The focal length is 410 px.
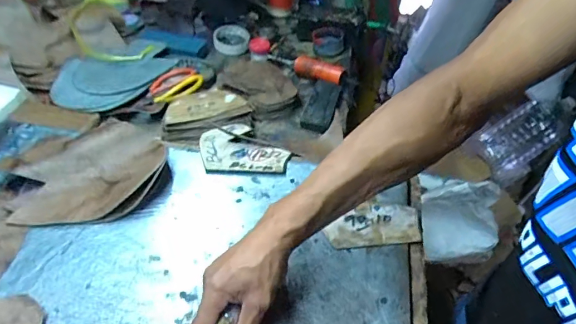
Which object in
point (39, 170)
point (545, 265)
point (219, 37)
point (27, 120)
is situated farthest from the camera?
point (219, 37)

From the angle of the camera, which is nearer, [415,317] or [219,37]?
[415,317]

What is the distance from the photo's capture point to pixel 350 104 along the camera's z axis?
2.740ft

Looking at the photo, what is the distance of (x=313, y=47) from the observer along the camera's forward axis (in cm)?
98.5

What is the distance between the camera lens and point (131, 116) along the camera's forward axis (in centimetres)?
69.8

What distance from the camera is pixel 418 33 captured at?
1954mm

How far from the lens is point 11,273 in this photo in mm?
477

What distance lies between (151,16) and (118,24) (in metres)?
0.11

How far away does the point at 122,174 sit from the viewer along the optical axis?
1.923ft

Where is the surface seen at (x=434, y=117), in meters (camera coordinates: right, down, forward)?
(0.142, -0.043, 0.398)

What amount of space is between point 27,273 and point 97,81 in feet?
1.35

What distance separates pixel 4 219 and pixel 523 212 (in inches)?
66.38

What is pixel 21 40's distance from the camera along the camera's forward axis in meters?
0.80

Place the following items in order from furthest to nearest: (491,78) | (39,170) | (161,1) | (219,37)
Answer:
1. (161,1)
2. (219,37)
3. (39,170)
4. (491,78)

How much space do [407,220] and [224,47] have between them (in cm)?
62.8

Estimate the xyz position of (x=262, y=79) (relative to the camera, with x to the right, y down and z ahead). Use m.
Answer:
(-0.047, -0.153, 0.767)

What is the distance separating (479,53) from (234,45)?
711mm

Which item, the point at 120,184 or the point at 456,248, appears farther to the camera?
the point at 456,248

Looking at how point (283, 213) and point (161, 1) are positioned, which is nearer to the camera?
point (283, 213)

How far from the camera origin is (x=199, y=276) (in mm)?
486

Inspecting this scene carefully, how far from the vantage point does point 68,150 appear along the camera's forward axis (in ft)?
1.94

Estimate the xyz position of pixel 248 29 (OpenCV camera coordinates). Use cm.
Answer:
(-9.6, -32.6, 101.0)

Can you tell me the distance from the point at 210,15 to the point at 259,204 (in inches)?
24.28
